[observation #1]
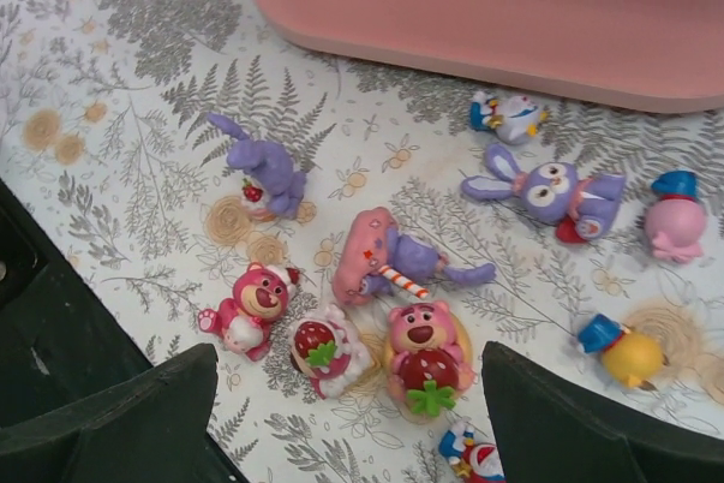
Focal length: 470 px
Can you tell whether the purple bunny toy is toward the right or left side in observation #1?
Right

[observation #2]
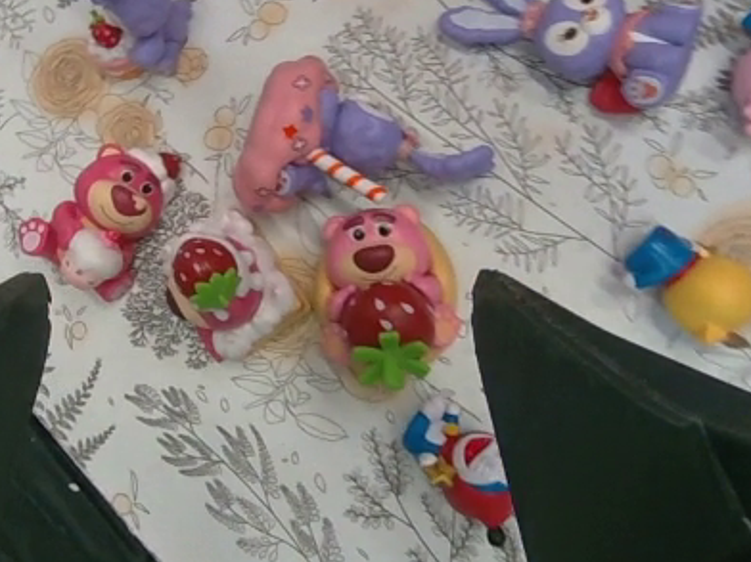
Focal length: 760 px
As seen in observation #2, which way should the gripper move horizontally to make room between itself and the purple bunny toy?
Left

